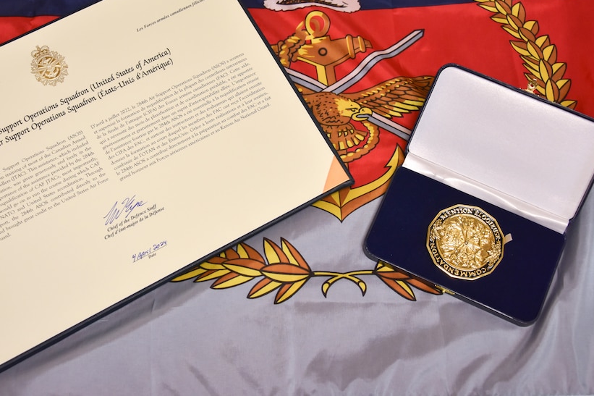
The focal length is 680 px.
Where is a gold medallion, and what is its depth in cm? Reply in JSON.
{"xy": [465, 242], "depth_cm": 49.5}
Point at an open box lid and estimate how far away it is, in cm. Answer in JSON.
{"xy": [508, 146], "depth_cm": 51.7}
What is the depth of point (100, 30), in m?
0.529
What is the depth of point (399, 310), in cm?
48.5
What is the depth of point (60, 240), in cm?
47.8
